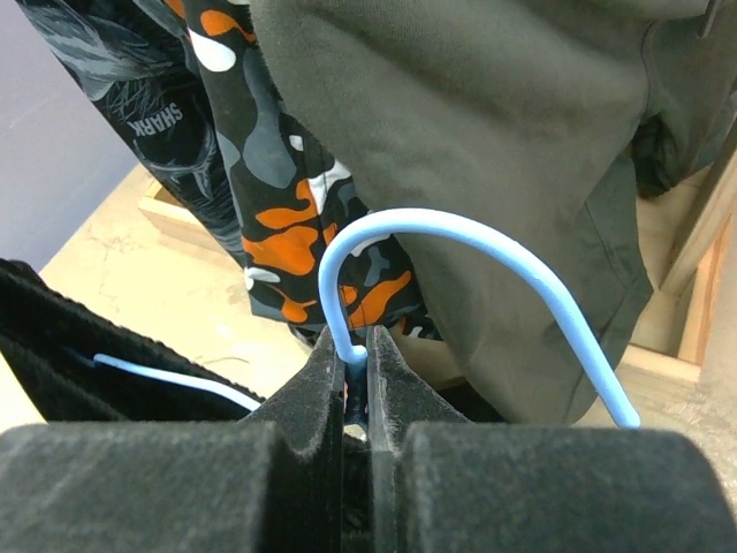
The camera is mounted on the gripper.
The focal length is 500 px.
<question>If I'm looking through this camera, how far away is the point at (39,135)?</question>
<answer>Approximately 24.6 in.</answer>
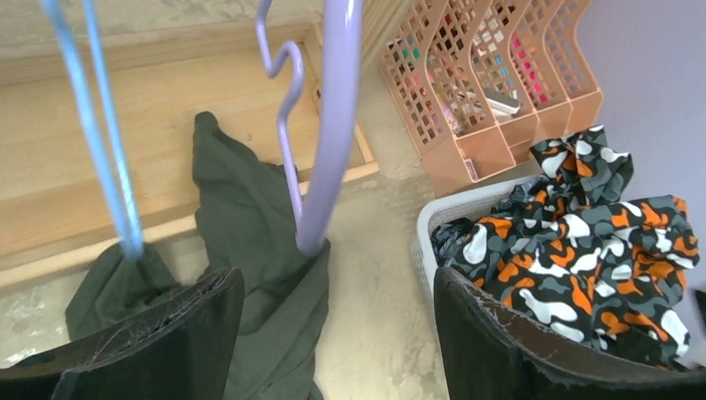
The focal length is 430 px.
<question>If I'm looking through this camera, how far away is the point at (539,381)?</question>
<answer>Approximately 2.4 in.</answer>
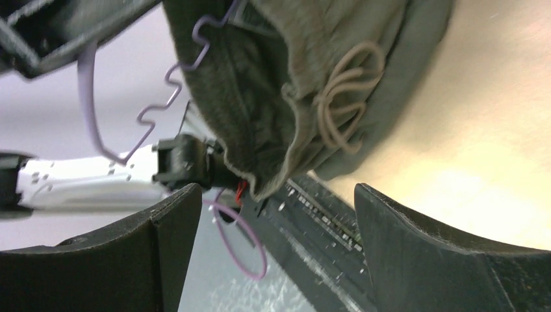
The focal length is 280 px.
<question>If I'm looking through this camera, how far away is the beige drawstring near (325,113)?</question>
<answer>Approximately 9.7 in.</answer>
